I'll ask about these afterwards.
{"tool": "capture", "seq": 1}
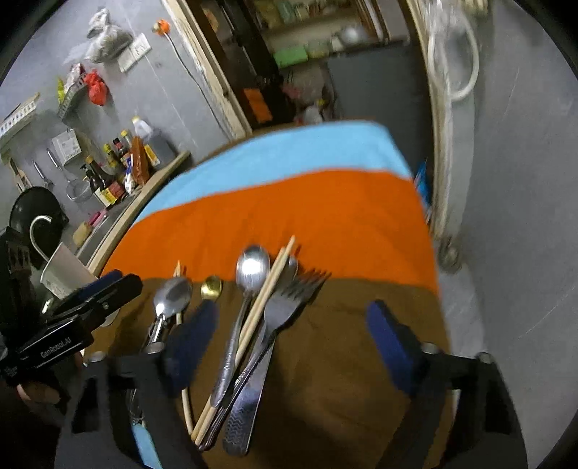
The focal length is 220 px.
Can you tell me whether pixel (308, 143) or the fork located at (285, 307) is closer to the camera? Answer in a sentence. Of the fork located at (285, 307) and pixel (308, 143), the one nearer the lens is the fork located at (285, 307).
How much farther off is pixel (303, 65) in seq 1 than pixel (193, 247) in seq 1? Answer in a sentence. Along the optical axis, pixel (303, 65) in seq 1 is offset behind pixel (193, 247) in seq 1 by 1.148m.
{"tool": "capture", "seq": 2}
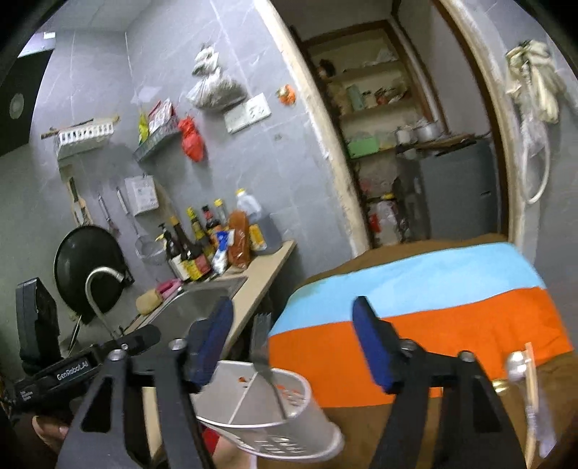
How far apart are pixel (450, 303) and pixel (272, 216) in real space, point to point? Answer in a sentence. The straight-line distance between pixel (450, 303) and pixel (272, 216) is 0.671m.
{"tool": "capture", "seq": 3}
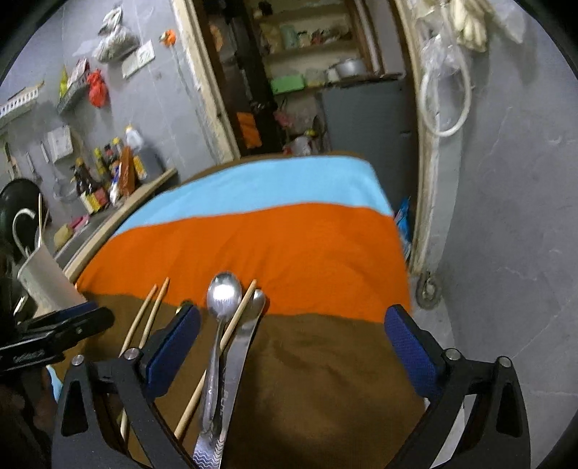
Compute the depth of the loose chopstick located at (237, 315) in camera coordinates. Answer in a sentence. The camera sees the loose chopstick located at (237, 315) at a depth of 0.164m.
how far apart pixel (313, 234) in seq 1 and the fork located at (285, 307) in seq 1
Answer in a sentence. Measured in 3D, the distance from pixel (313, 234) in seq 1 to the fork located at (285, 307) in seq 1 is 0.080m.
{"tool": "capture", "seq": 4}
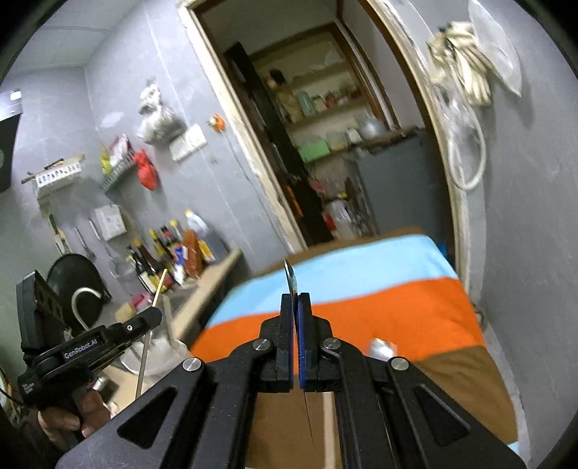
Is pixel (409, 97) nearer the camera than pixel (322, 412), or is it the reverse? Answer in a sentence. Weighing pixel (409, 97) against pixel (322, 412) for camera distance, the nearer is pixel (322, 412).
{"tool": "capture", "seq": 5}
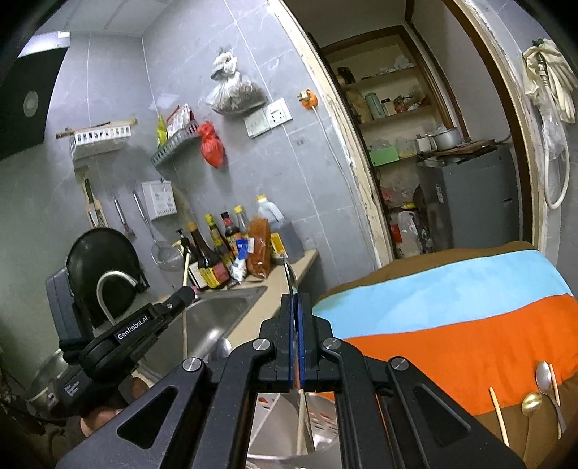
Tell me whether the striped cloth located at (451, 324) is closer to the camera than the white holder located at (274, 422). no
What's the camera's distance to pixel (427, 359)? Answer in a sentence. The depth of pixel (427, 359) is 0.224m.
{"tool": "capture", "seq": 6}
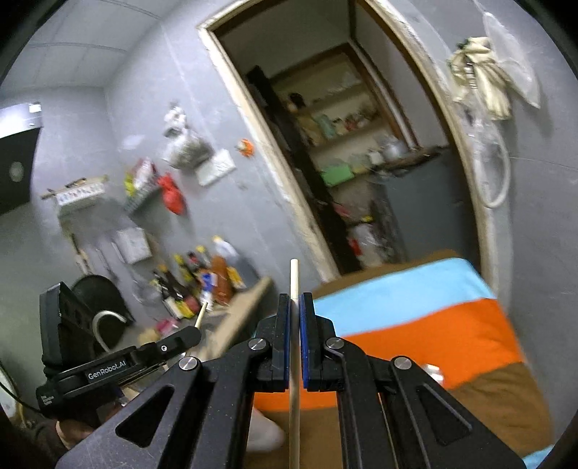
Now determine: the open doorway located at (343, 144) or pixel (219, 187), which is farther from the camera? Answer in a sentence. Of the open doorway located at (343, 144) and pixel (219, 187), the one farther from the camera is the open doorway located at (343, 144).
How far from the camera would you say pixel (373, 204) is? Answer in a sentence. Pixel (373, 204) lies at roughly 1.639m from the camera.
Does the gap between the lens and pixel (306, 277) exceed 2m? no
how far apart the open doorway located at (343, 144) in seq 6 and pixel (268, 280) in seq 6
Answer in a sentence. As the crow flies, the open doorway located at (343, 144) in seq 6 to pixel (268, 280) in seq 6 is 1.571m.
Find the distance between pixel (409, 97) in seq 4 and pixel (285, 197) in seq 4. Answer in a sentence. A straight line from pixel (409, 97) in seq 4 to pixel (285, 197) in seq 4 would be 1.039m long.
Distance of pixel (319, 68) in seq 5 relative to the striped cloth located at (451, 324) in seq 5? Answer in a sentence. Measured in 3D, the distance from the striped cloth located at (451, 324) in seq 5 to pixel (319, 68) in seq 5 is 0.776m.
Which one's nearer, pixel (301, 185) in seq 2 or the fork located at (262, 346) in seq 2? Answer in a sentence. When pixel (301, 185) in seq 2 and the fork located at (262, 346) in seq 2 are compared by distance to the camera, the closer is the fork located at (262, 346) in seq 2.
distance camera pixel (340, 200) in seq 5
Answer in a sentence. The range from the camera to pixel (340, 200) in seq 5 is 0.718m.
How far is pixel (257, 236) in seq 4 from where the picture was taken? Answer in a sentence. Relative to the camera, pixel (257, 236) in seq 4 sits at a depth of 0.906m.
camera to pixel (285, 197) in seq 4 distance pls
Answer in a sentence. From where the picture was taken, pixel (285, 197) in seq 4 is about 0.884m away.
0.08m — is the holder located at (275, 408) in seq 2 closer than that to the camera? no
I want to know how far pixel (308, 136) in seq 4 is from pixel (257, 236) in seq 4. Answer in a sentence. Pixel (308, 136) in seq 4 and pixel (257, 236) in seq 4 sit about 1.429m from each other.
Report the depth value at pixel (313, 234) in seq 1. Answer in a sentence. Pixel (313, 234) in seq 1 sits 0.206m from the camera.
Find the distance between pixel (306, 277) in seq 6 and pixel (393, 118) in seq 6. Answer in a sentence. Measured point to point, pixel (306, 277) in seq 6 and pixel (393, 118) in seq 6 are 1.586m apart.
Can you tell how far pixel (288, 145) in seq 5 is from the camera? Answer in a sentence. By my estimate, pixel (288, 145) in seq 5 is 0.703m from the camera.
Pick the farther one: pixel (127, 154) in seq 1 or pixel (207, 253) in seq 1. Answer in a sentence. Of the pair pixel (127, 154) in seq 1 and pixel (207, 253) in seq 1, the one farther out is pixel (127, 154) in seq 1.
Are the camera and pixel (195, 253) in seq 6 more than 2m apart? no
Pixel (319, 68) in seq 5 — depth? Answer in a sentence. The camera sees pixel (319, 68) in seq 5 at a depth of 0.560m.
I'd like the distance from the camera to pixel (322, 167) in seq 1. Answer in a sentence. Pixel (322, 167) in seq 1 sits 0.275m from the camera.
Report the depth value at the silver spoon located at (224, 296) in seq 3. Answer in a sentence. The camera sees the silver spoon located at (224, 296) in seq 3 at a depth of 0.175m.
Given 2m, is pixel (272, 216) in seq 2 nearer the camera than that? yes
